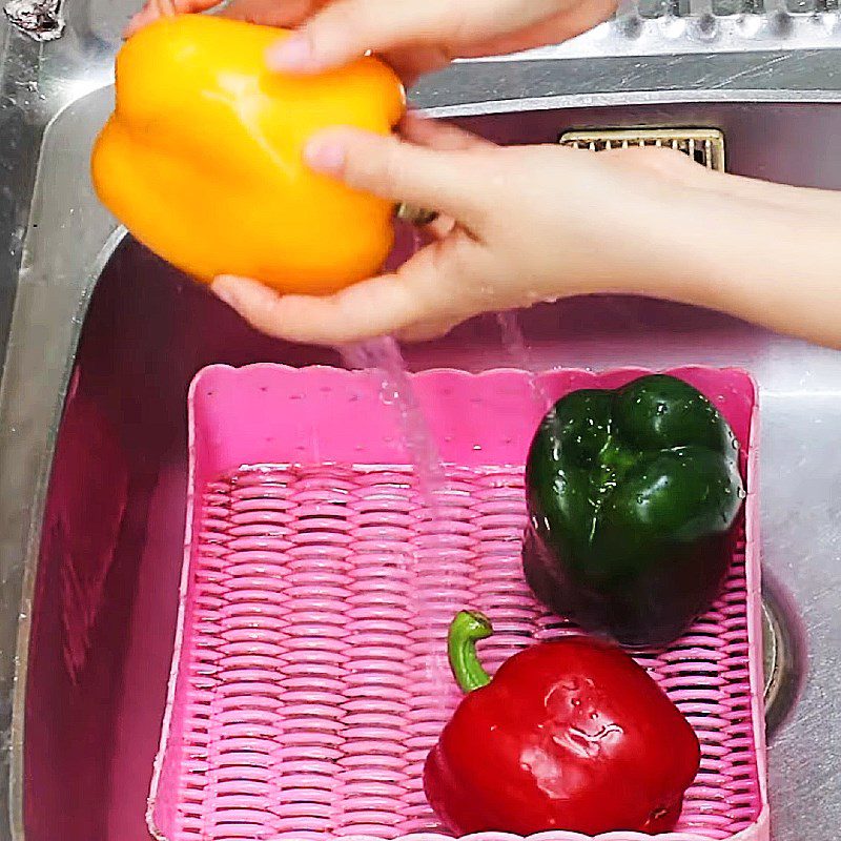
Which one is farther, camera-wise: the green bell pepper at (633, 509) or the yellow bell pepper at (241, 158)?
the green bell pepper
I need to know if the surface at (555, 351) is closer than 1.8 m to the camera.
yes
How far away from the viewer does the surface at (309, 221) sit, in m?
0.652 m
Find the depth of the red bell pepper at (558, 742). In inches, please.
27.9 in
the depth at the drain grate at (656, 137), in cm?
80.5 cm
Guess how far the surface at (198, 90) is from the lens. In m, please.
0.638 m
